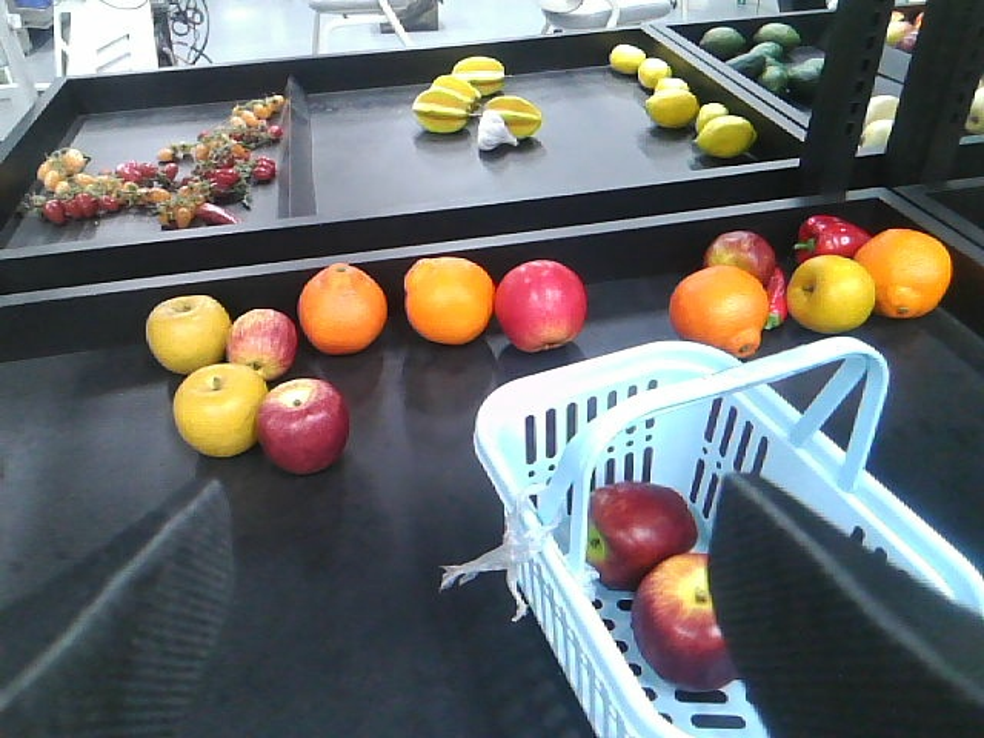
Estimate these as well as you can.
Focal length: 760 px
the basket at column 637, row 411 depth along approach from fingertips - 0.212 m.
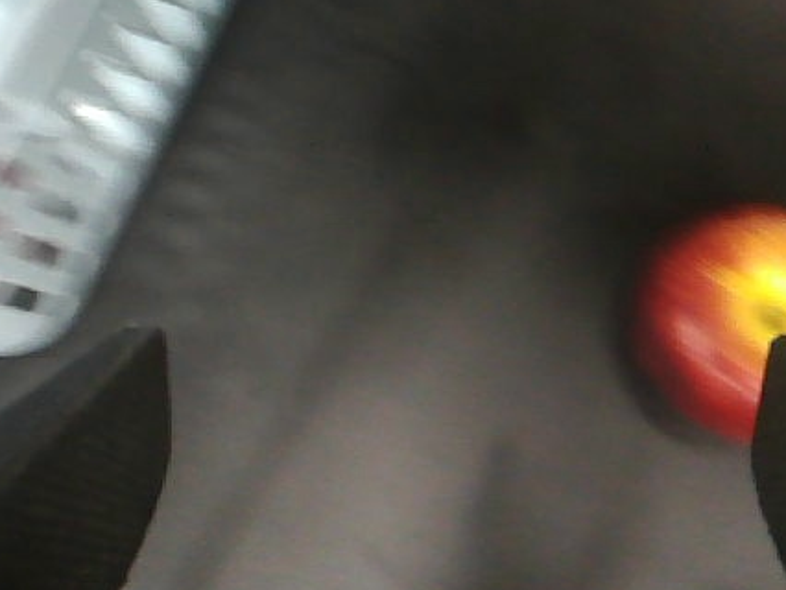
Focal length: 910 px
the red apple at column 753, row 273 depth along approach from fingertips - 0.169 m.
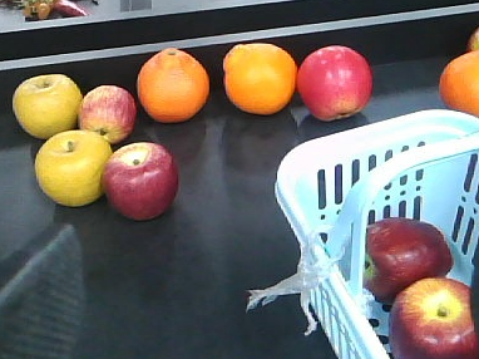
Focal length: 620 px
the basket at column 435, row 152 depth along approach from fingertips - 0.229 m.
